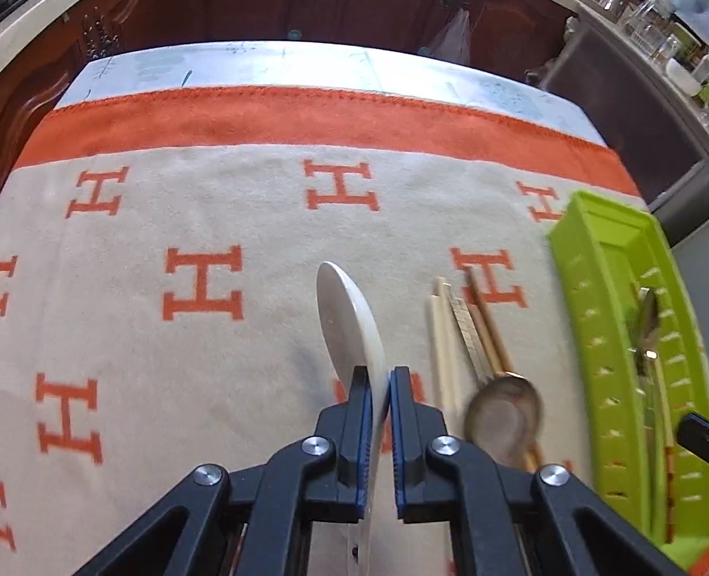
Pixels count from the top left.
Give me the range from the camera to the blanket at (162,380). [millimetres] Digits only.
155
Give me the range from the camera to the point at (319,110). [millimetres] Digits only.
258
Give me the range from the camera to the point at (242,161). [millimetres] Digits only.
221
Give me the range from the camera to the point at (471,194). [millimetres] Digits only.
248
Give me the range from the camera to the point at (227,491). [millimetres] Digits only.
67
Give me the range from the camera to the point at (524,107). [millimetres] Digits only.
345
